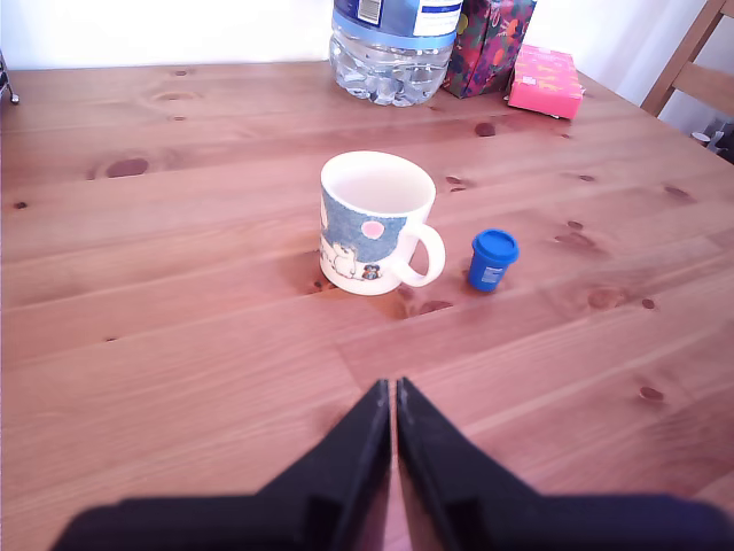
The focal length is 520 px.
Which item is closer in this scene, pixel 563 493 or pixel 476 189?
pixel 563 493

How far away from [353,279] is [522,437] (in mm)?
160

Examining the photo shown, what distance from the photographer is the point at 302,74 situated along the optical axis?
681mm

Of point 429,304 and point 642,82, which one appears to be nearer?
point 429,304

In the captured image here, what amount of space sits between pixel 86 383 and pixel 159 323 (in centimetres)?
5.8

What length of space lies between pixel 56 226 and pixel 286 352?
0.694 feet

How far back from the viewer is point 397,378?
0.345m

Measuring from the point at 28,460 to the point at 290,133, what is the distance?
15.62 inches

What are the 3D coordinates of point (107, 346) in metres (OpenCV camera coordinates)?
(-0.166, 0.041, 0.328)

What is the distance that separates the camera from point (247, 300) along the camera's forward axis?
374 millimetres

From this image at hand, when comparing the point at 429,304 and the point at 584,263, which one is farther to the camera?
the point at 584,263

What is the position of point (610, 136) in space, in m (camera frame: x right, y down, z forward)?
(0.318, -0.191, 0.689)

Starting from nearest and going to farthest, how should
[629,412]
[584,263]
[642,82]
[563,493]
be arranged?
[563,493] → [629,412] → [584,263] → [642,82]

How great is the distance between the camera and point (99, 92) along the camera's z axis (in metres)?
0.562

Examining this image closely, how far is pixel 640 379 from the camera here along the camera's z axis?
37.9cm

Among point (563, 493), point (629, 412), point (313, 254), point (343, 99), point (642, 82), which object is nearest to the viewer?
point (563, 493)

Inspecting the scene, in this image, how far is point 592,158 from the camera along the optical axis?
62.9 centimetres

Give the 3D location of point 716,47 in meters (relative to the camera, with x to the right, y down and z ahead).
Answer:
(0.689, -0.464, 1.030)

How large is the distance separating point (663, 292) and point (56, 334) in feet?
1.555

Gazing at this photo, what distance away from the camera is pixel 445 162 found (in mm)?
568

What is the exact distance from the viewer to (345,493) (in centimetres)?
7.6

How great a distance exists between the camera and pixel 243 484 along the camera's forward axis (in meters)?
0.277

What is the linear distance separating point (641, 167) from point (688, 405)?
36.5 cm
